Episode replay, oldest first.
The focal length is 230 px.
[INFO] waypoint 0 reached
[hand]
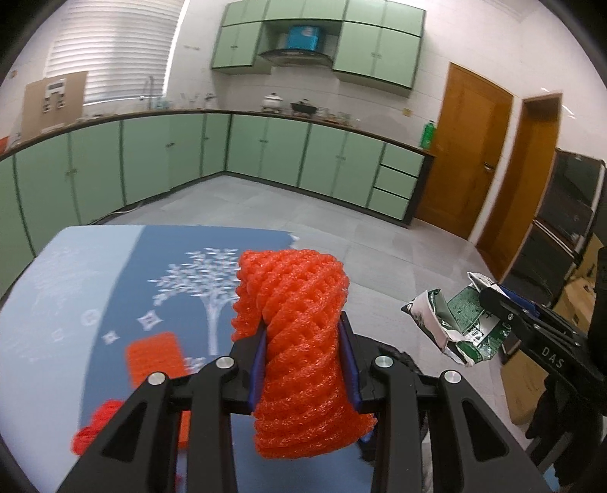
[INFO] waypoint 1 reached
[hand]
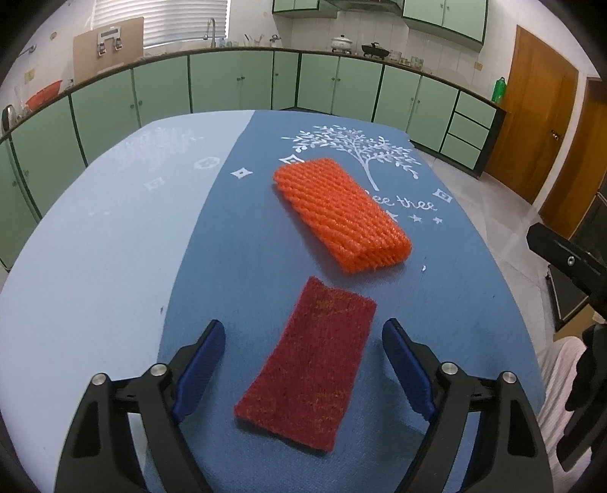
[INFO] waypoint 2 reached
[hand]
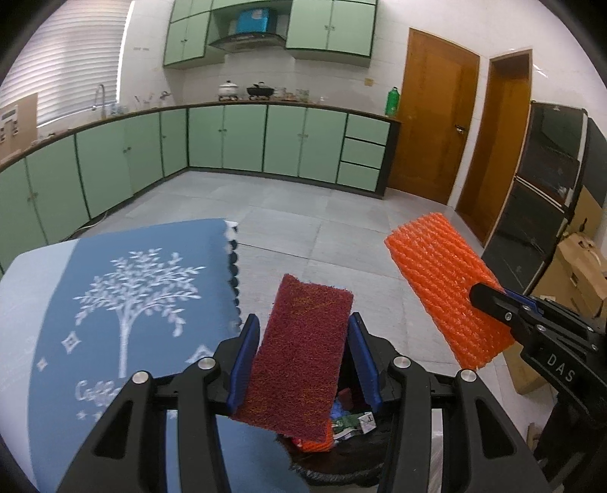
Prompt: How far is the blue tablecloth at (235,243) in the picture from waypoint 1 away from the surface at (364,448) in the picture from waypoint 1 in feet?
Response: 0.5 ft.

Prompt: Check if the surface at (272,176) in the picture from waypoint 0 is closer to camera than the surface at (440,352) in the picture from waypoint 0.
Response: No.

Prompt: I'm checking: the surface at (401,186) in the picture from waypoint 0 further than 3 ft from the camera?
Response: Yes.

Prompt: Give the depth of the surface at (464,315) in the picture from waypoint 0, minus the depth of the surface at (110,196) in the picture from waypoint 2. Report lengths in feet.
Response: -3.8 ft.

